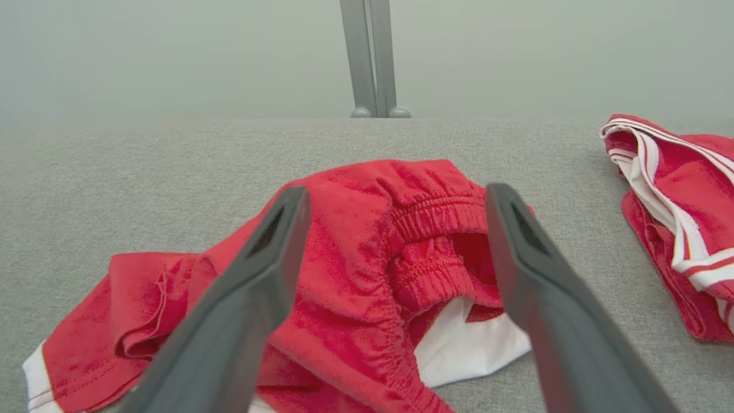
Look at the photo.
Which is the more faraway one, the point at (694, 23) or the point at (389, 331)?
The point at (694, 23)
depth of the point at (666, 323)
No need to be exact.
Around 225 mm
At what distance from the camera does the point at (246, 362) appear? No need to be exact.
Around 75 mm
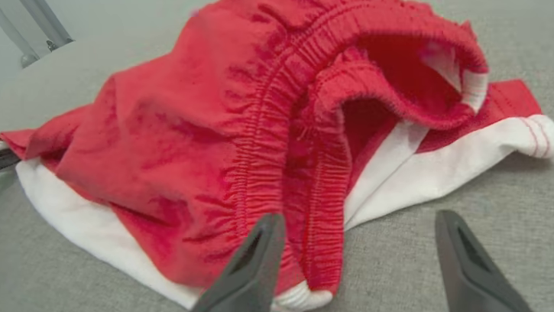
Which is the more faraway one, the point at (156, 15) or the point at (187, 154)?
The point at (156, 15)
depth of the point at (444, 156)
No need to be exact.
Around 169 mm
At what distance from the camera does the point at (397, 43) appear? No need to be exact.
Around 164 mm
